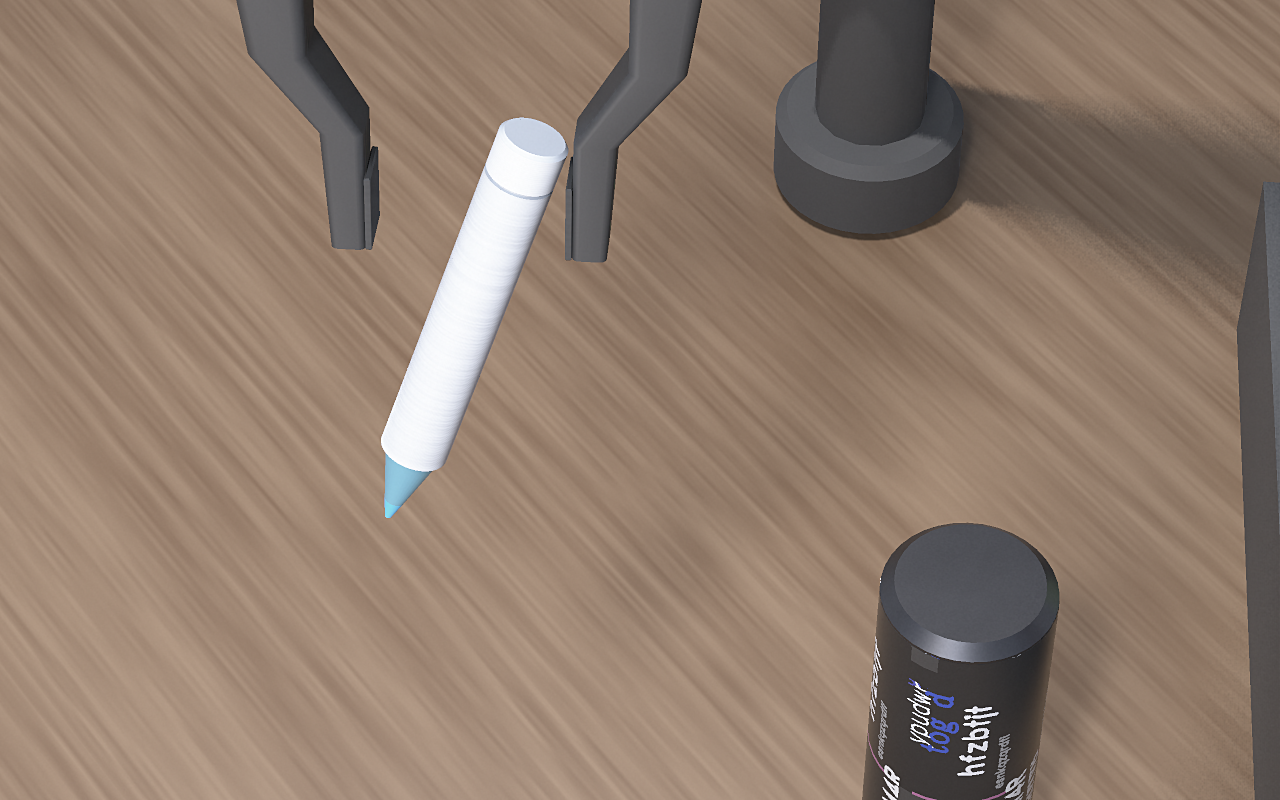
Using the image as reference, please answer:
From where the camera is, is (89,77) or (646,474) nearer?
(646,474)

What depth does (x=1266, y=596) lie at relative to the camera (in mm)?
1211

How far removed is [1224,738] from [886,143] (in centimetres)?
26.6

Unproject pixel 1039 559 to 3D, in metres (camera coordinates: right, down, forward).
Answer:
(0.118, 0.047, 1.103)

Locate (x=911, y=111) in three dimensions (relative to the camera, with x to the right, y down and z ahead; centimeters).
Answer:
(9.9, -10.5, 135.6)

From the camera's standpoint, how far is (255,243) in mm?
1376

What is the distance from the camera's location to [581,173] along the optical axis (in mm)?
828

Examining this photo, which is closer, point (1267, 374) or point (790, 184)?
point (1267, 374)

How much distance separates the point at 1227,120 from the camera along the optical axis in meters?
1.422

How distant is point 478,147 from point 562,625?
0.233m

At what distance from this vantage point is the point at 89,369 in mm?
1333

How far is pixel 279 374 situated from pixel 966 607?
0.337 meters

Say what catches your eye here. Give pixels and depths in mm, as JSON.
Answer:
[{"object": "marker", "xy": [470, 303], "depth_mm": 849}]

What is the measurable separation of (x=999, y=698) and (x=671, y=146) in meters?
0.376

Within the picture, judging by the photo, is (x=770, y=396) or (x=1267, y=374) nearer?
(x=1267, y=374)

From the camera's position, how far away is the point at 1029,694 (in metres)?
1.105

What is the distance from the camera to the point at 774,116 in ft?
4.666

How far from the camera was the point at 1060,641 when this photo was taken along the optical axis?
125.2cm
